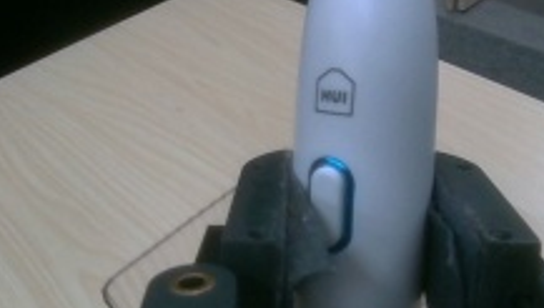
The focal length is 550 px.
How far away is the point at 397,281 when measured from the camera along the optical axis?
8.9 cm

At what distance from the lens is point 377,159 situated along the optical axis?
0.09 meters

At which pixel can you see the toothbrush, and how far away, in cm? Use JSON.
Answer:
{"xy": [364, 83], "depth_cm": 8.4}

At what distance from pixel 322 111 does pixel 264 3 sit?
543 millimetres

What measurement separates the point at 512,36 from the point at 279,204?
1.77m

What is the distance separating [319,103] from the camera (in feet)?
0.29

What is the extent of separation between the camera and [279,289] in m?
0.07

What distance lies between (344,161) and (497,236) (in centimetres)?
2.6

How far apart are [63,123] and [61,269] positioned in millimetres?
160

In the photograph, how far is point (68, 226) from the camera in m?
0.40

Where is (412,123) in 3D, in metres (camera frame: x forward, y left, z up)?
(0.086, -0.022, 0.005)

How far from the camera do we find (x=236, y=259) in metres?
0.07

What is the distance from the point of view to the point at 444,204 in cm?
8.7

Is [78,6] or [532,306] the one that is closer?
[532,306]

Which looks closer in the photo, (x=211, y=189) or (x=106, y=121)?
(x=211, y=189)

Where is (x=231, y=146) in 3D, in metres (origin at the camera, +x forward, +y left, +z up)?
(0.439, 0.031, 0.006)

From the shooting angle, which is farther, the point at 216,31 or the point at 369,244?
the point at 216,31

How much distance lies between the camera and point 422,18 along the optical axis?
8.6 centimetres
